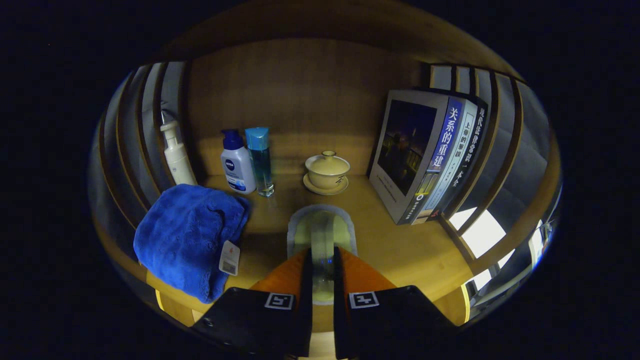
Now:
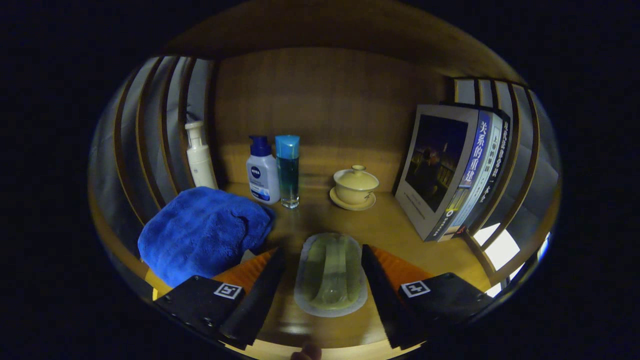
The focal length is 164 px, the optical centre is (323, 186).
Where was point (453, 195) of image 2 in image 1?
[421, 179]
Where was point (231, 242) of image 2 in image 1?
[211, 235]
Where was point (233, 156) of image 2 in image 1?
[209, 150]
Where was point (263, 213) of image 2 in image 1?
[237, 204]
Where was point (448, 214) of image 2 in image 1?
[418, 198]
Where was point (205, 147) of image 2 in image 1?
[181, 145]
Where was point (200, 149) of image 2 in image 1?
[177, 148]
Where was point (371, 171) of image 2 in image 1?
[343, 156]
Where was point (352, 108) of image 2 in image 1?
[322, 95]
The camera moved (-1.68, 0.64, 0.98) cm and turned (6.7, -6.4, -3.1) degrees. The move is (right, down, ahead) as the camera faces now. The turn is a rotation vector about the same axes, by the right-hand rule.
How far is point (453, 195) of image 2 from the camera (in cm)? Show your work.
Same point in image 1: (421, 179)
Lens distortion: too large to triangulate
Depth by eye: about 17.3 cm
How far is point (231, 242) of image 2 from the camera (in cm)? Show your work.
Same point in image 1: (211, 235)
Lens distortion: too large to triangulate
Depth by eye: about 13.1 cm
